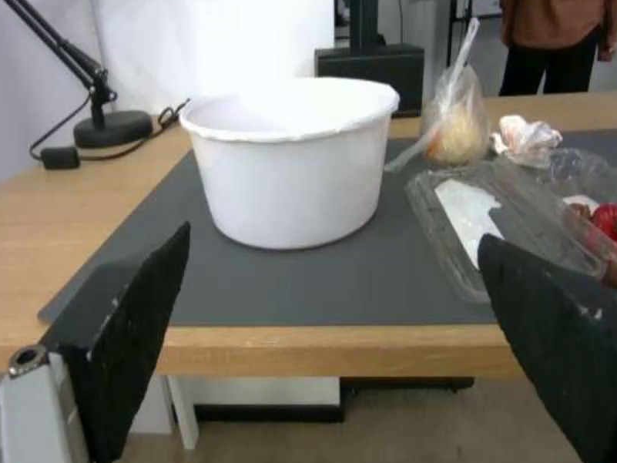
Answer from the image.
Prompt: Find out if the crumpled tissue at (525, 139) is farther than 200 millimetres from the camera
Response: yes

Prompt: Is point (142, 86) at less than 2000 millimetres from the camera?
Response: yes

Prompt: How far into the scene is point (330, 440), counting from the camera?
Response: 1191 millimetres

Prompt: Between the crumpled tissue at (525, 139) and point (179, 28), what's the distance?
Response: 733 millimetres

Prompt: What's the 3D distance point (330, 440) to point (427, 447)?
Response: 305 millimetres

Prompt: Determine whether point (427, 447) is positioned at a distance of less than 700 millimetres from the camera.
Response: no

